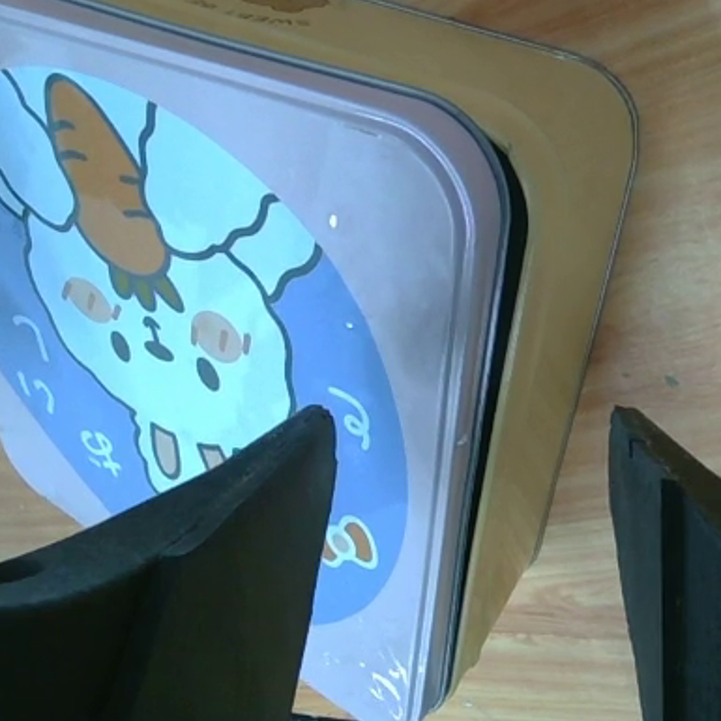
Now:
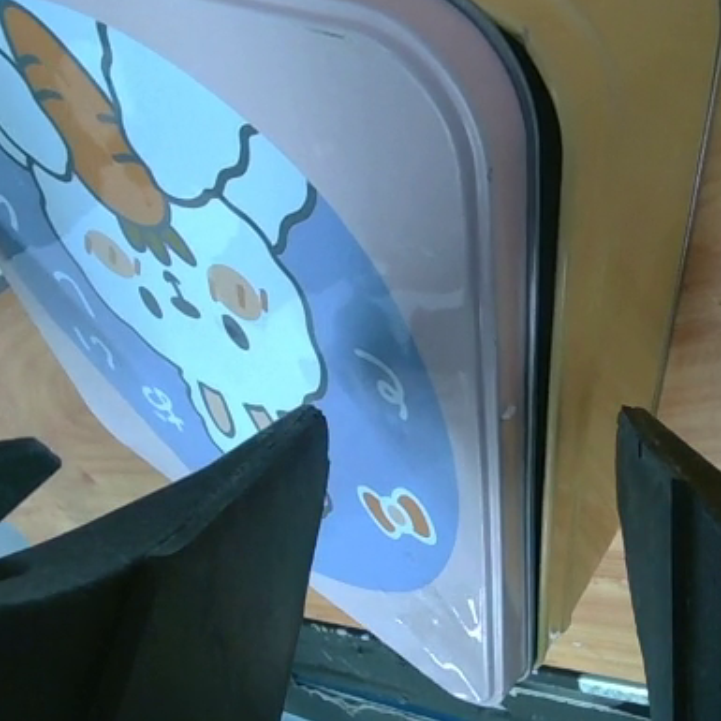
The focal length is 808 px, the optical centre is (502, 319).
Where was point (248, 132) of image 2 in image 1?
[269, 199]
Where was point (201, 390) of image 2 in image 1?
[152, 432]
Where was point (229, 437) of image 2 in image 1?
[172, 478]
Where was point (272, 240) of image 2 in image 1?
[268, 291]
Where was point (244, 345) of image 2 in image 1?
[213, 386]
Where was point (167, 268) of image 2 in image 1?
[150, 314]
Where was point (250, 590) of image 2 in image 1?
on the gripper
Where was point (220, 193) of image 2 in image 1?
[226, 249]
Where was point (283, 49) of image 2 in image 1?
[323, 139]
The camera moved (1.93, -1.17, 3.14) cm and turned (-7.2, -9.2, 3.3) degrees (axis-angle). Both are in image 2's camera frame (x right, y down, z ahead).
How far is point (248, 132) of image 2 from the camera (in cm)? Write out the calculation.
Same point in image 1: (269, 199)
Lens distortion: small
With the camera's turn undone = (269, 199) rotated by (7.2, 9.2, -3.3) degrees = (391, 108)
Shift in x = 391 - 248 = 143 px
Pixels from centre = 391 - 502 = -111 px
Depth = (focal length * move right - pixels from centre * move ahead) / shift = (808 * 1.93 - (-111) * 3.14) / 143 = (1559.44 - (-348.54)) / 143 = 1907.98 / 143 = 13.3 cm
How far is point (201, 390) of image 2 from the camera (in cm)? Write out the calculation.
Same point in image 1: (152, 432)
Lens distortion: small
With the camera's turn undone = (152, 432) rotated by (7.2, 9.2, -3.3) degrees = (304, 341)
Shift in x = 304 - 201 = 103 px
Pixels from centre = 304 - 502 = -198 px
Depth = (focal length * move right - pixels from centre * move ahead) / shift = (808 * 1.93 - (-198) * 3.14) / 103 = (1559.44 - (-621.72)) / 103 = 2181.16 / 103 = 21.2 cm
